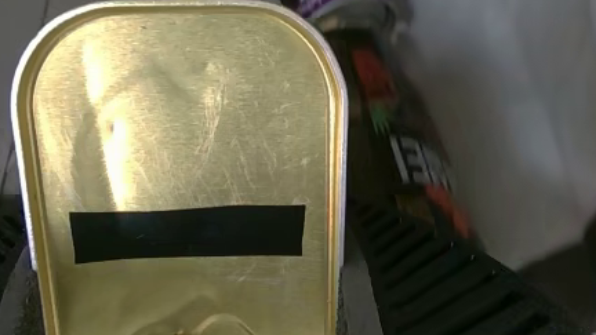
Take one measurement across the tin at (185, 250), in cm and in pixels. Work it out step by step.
Physical size ~ 5.3 cm
Opposite edges: (31, 250), (341, 250)
Size in the image = 341 - 31 = 310 px
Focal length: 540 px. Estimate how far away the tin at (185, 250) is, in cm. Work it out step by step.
Depth = focal length * physical size / size in the image = 540 * 5.3 / 310 = 9.2 cm
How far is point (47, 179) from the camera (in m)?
0.091
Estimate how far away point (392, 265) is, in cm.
9.1
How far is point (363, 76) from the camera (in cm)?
23.1
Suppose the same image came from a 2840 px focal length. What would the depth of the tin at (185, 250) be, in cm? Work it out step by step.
Depth = focal length * physical size / size in the image = 2840 * 5.3 / 310 = 48.6 cm
